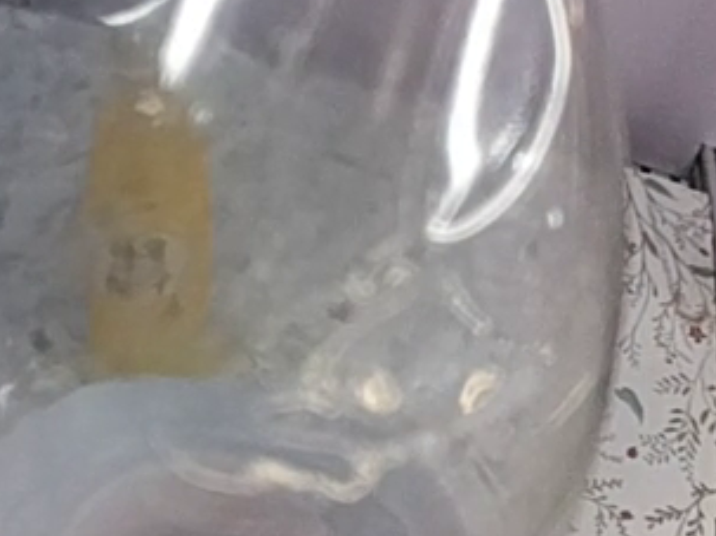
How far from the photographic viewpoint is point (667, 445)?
1.512ft

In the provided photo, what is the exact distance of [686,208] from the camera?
2.099ft

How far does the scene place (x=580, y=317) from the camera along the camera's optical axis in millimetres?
526

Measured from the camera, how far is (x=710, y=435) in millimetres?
471

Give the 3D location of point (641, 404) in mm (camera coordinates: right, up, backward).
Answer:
(178, -85, -481)

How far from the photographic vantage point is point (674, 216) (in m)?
0.631

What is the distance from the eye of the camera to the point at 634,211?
62.4cm

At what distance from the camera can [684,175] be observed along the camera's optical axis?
0.750 meters

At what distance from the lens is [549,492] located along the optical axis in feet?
1.387

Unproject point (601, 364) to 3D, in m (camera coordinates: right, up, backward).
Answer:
(0.156, -0.062, -0.498)

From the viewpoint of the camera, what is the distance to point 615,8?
25.84 inches

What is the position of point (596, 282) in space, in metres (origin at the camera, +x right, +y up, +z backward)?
(0.169, -0.011, -0.555)
